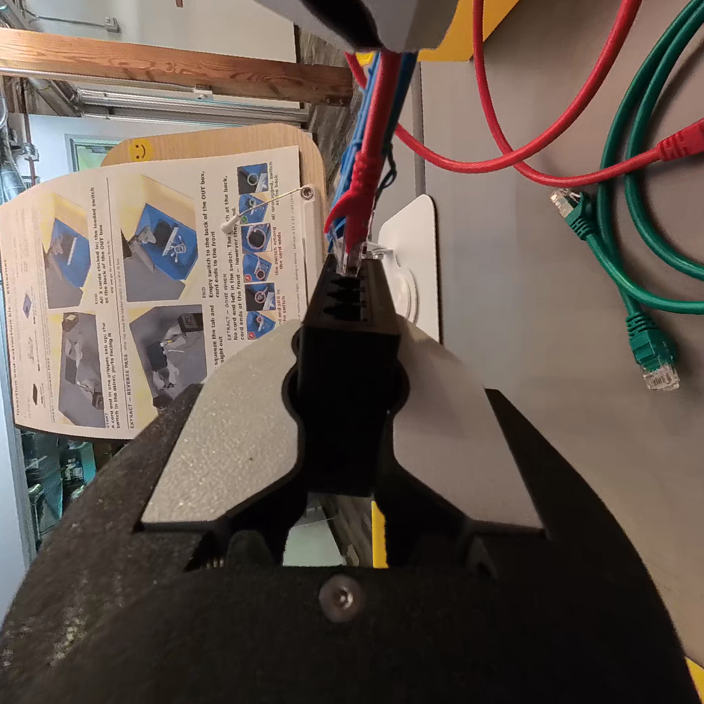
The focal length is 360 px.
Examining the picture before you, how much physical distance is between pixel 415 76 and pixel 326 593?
1.623 feet

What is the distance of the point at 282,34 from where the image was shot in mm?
4300

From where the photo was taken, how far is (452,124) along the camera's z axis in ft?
1.128

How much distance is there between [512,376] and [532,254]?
0.313 ft

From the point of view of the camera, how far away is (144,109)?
12.734 ft

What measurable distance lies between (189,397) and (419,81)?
45.0 centimetres

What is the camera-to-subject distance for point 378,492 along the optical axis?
3.19 inches

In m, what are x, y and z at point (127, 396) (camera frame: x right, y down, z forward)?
(-0.238, 0.047, 0.377)

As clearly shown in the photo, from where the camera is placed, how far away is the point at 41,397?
42.8 cm

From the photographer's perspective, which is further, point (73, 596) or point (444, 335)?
point (444, 335)

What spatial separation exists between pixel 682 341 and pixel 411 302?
277 millimetres

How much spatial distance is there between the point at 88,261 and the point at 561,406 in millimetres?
460

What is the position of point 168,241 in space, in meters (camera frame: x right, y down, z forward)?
(-0.186, -0.112, 0.359)

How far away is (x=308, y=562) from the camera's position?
4.222 meters

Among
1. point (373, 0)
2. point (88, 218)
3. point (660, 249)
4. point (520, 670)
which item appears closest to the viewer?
point (520, 670)

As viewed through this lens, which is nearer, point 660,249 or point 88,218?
point 660,249

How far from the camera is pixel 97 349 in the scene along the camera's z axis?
381 millimetres

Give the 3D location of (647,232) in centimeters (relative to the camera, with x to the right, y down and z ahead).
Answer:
(14.9, -6.0, 18.2)

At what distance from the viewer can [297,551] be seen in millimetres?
4413

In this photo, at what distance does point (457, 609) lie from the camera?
49 mm

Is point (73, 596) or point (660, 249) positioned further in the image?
point (660, 249)

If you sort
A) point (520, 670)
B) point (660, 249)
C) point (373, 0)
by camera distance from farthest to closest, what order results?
point (660, 249), point (373, 0), point (520, 670)

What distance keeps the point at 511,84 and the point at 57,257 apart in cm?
47.0
